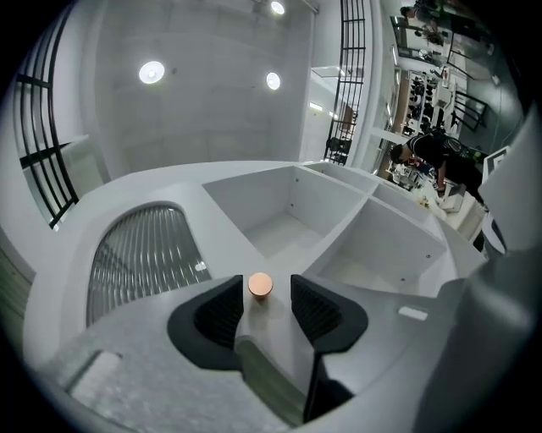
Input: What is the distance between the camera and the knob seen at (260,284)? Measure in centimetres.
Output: 8.0 centimetres
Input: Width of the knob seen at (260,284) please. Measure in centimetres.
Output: 1.8 centimetres
